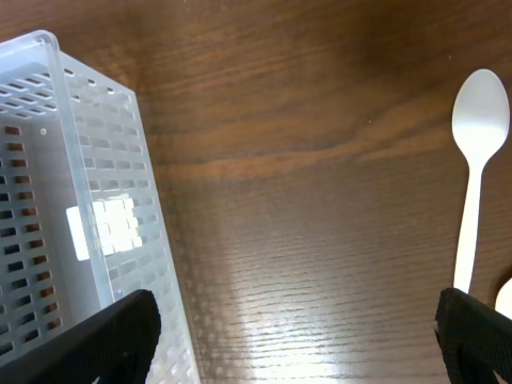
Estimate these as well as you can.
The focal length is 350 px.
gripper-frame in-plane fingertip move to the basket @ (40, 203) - left: 21.1 centimetres, then down: 5.7 centimetres
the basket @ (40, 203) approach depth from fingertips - 18.3 centimetres
